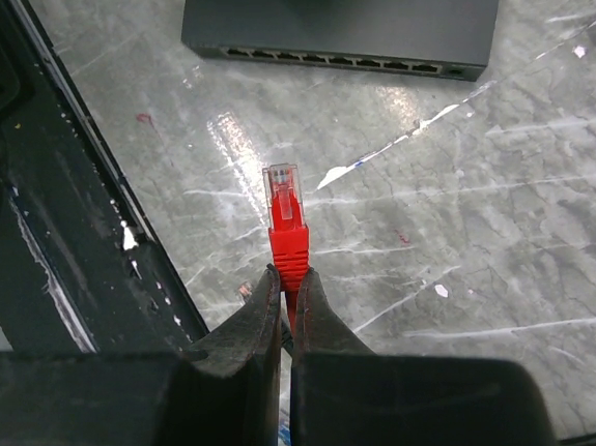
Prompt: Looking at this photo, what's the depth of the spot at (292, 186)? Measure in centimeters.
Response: 13.8 cm.

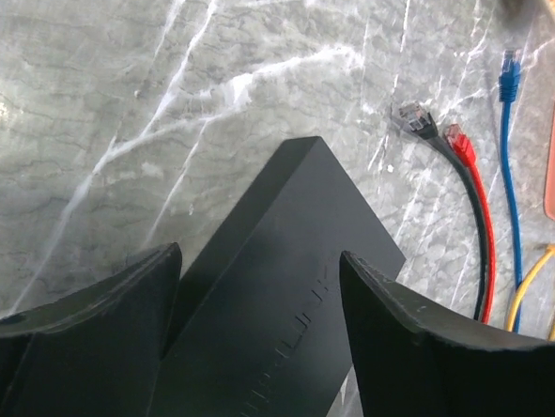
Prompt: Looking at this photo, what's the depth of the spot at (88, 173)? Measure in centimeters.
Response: 13.1 cm.

